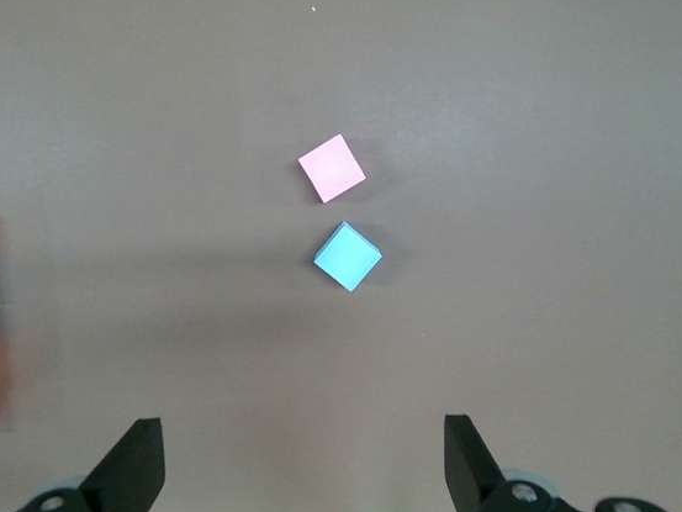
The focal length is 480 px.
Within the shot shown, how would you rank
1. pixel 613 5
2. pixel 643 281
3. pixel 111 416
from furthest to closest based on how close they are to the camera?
pixel 111 416 → pixel 643 281 → pixel 613 5

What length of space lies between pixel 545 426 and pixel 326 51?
0.598m

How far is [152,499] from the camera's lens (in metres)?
0.139

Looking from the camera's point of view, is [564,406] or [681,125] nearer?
[681,125]

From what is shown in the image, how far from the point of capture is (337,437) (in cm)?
69.1

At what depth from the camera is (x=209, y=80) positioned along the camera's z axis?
0.610 m

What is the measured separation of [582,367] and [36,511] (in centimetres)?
70.4

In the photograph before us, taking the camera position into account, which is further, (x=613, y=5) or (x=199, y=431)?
(x=199, y=431)

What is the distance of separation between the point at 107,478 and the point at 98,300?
61.5 cm

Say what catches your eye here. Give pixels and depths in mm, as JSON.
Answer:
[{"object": "loose light blue block", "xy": [347, 257], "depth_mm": 589}, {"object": "pink block", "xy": [333, 168], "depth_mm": 571}]

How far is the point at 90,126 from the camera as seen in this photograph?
62.1 cm

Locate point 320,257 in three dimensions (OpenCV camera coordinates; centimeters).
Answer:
(-2.6, 0.1, 58.9)

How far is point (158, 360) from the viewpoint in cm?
67.4

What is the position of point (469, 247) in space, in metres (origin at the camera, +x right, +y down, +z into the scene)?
(0.172, -0.012, 0.643)

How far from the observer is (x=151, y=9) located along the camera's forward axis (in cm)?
59.5

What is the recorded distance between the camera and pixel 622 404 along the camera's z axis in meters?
0.677

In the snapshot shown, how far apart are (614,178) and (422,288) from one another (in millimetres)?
290

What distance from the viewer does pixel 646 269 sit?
2.114ft
